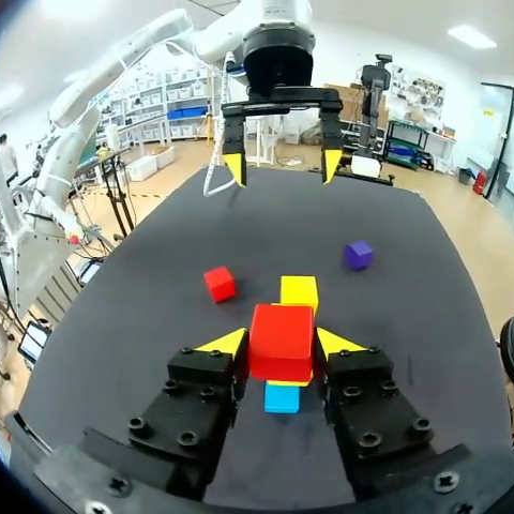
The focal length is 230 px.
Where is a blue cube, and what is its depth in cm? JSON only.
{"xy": [280, 396], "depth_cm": 16.9}
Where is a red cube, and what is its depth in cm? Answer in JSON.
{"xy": [280, 345], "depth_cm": 9.2}
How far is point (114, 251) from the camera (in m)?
0.334
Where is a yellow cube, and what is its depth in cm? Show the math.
Pixel: (299, 289)
Edge pixels: (281, 295), (317, 295)
Apparent size = 317 - 281 = 36 px
Physical size: about 3.1 cm
Distance from the camera = focal length * physical size / apparent size = 230 * 3.1 / 36 = 19.8 cm
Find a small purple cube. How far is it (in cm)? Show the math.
Pixel: (359, 252)
Edge pixels: (359, 241), (359, 269)
Apparent size = 269 - 241 = 28 px
Physical size: about 4.3 cm
Distance from the camera = focal length * physical size / apparent size = 230 * 4.3 / 28 = 35.3 cm
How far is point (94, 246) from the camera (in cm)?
138.8
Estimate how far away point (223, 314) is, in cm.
26.6
